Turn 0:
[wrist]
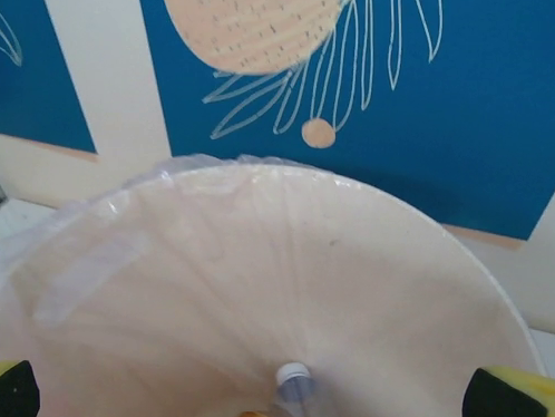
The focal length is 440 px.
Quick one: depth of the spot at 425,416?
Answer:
I'd estimate 25.6cm.
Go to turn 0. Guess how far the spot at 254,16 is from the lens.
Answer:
The spot at 254,16 sits about 40.9cm away.
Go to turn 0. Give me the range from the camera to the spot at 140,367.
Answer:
It's about 32.7cm away.
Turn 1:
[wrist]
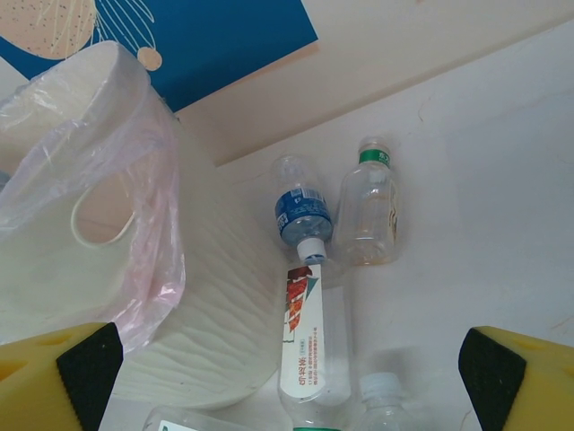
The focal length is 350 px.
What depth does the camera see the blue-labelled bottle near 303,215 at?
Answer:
40.1cm from the camera.
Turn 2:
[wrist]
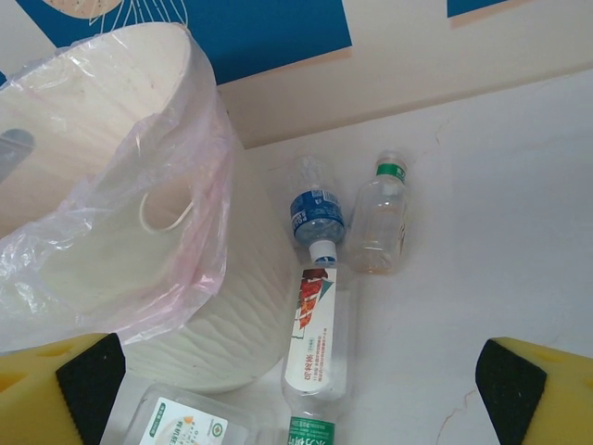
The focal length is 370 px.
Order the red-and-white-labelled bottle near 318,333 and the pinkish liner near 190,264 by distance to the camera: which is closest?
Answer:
The pinkish liner, it seems.
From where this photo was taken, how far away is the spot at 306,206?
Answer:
44.2cm from the camera.
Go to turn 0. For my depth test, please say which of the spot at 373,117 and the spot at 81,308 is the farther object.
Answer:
I think the spot at 373,117.
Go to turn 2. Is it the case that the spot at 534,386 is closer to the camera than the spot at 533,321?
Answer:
yep
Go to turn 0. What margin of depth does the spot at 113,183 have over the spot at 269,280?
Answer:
The spot at 113,183 is farther by 29.5cm.
